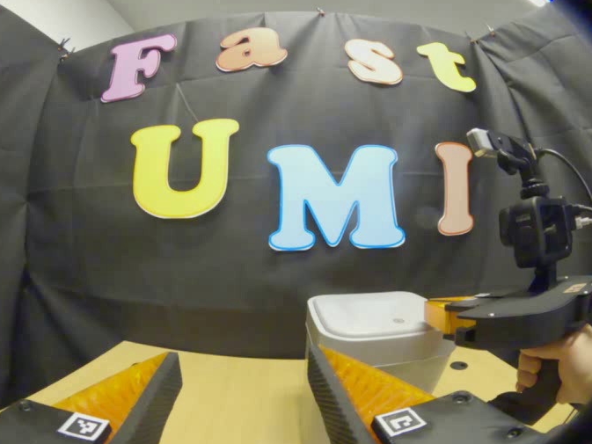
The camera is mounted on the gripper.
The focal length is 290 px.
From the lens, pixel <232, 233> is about 782 millimetres away.
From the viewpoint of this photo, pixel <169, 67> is 810 millimetres away.
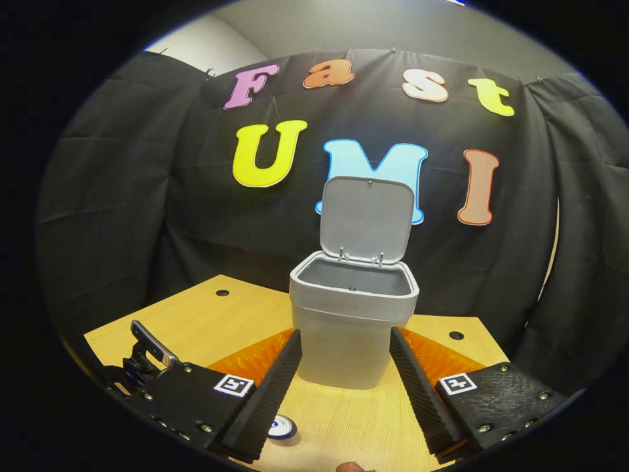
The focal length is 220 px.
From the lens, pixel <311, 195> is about 675 millimetres away.
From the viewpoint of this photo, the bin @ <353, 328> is 270 millimetres away.
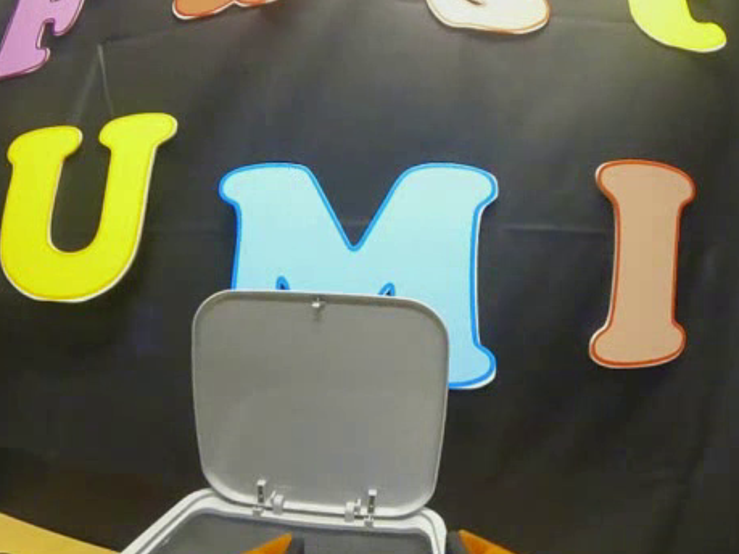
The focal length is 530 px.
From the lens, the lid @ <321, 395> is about 347 millimetres away.
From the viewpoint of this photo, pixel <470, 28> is 616 millimetres away.
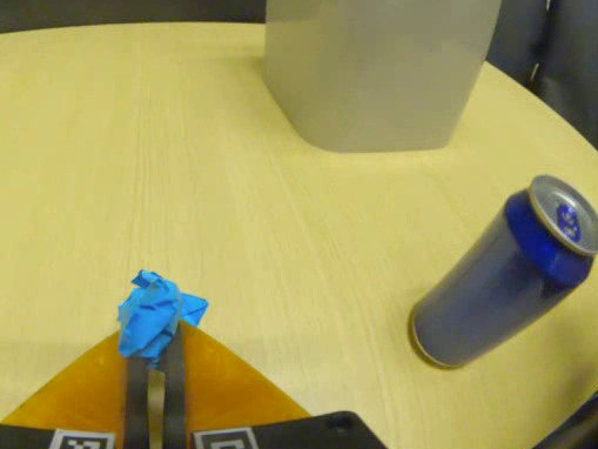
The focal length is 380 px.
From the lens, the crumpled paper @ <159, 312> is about 130 millimetres away.
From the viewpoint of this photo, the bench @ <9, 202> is 220 millimetres away.
